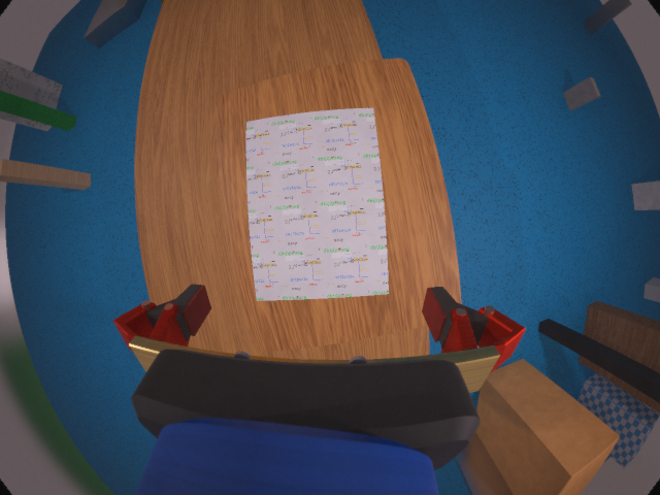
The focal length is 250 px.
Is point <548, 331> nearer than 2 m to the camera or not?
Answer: yes
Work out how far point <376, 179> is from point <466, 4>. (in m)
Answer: 1.806 m
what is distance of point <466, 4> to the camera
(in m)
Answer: 0.911 m
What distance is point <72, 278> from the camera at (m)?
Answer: 1.188 m
